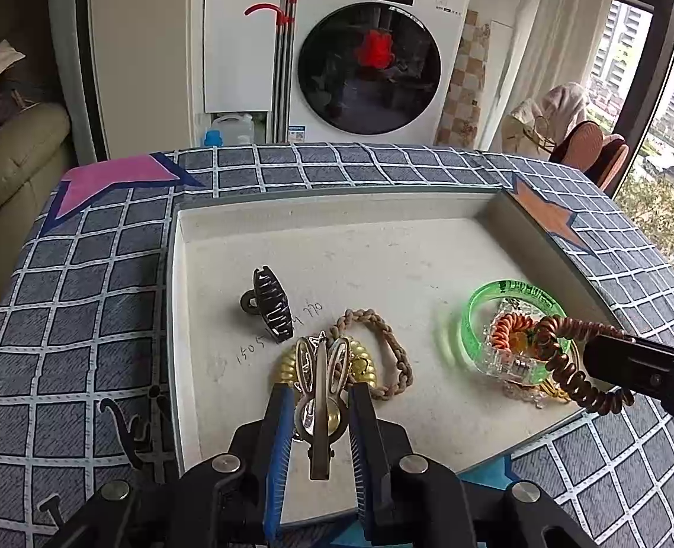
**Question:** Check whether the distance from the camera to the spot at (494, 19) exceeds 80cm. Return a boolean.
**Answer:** true

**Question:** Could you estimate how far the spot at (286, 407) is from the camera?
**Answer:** 10.3cm

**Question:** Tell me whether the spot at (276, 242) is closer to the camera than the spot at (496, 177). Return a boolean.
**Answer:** true

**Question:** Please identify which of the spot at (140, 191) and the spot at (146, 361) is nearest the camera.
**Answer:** the spot at (146, 361)

